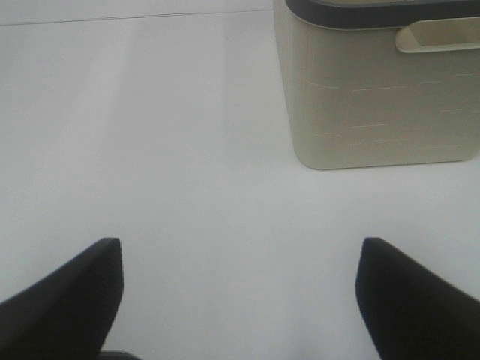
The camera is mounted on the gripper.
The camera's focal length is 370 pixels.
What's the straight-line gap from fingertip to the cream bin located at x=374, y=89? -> 258 millimetres away.
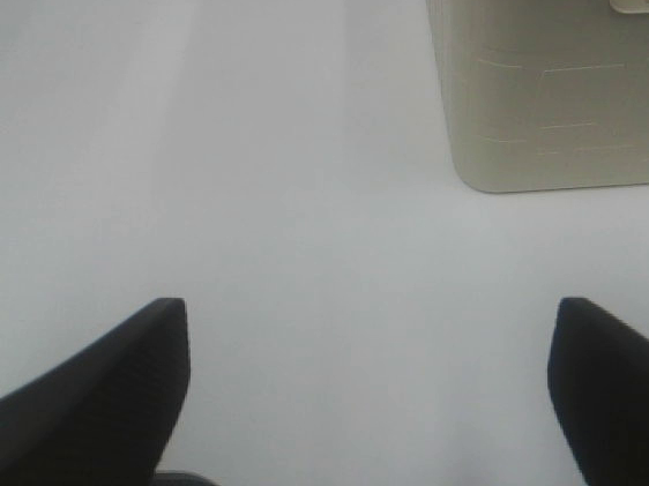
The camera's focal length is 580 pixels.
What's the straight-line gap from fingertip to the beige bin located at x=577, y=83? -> 264 millimetres away.
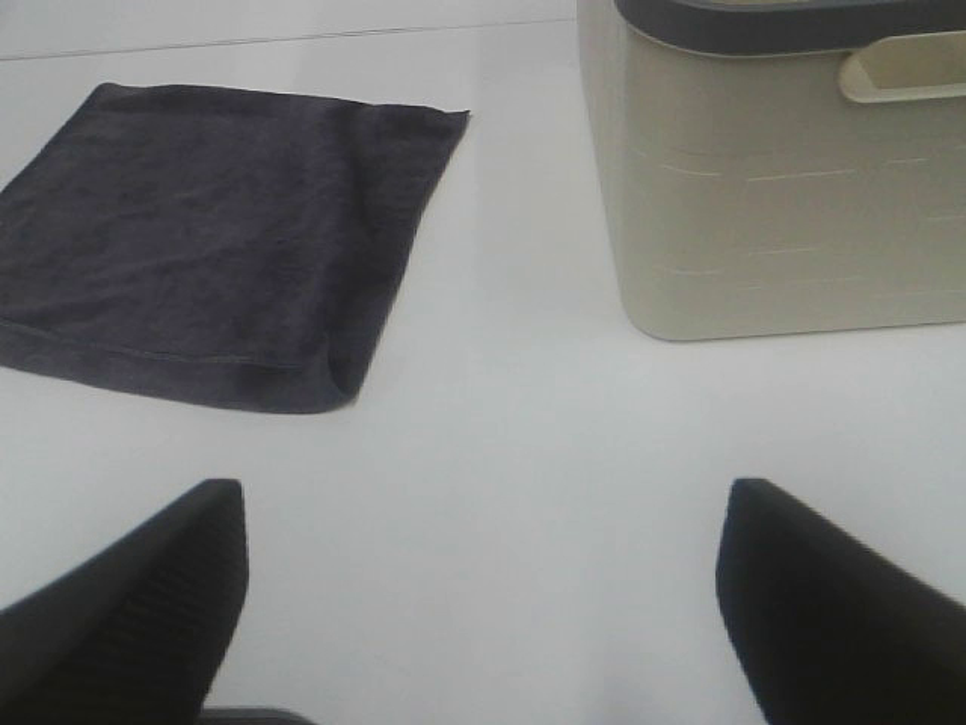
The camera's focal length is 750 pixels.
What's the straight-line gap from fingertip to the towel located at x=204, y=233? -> 432 millimetres away.
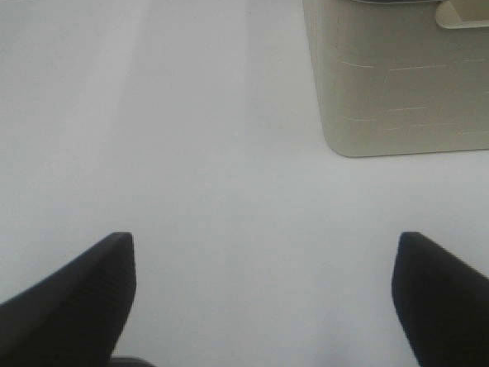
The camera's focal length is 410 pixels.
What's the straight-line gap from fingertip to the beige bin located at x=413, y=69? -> 258 millimetres away.
